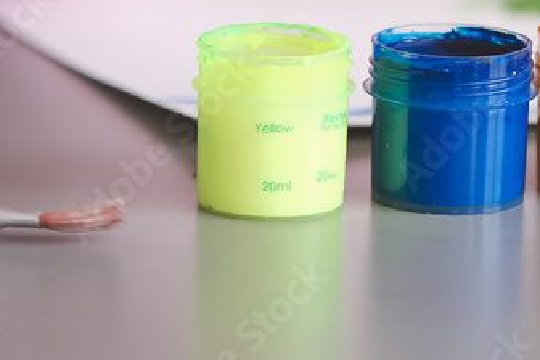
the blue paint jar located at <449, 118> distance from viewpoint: 50.4 cm.
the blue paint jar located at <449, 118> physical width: 3.1 cm.
